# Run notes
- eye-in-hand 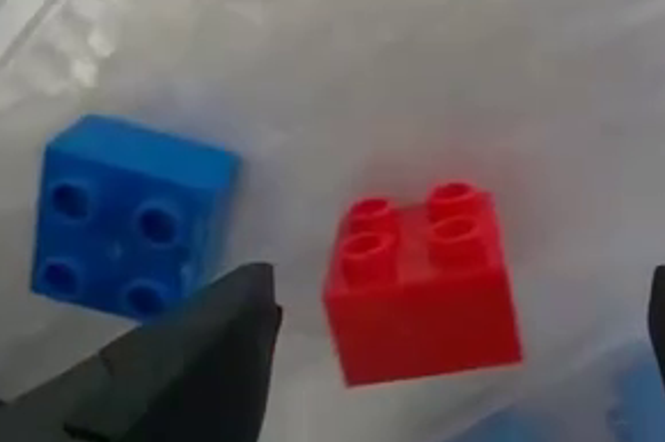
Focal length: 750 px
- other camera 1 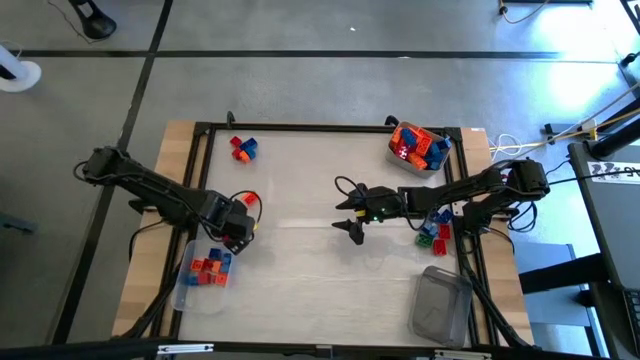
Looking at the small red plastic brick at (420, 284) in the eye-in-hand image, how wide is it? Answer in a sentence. My estimate is 0.030 m.
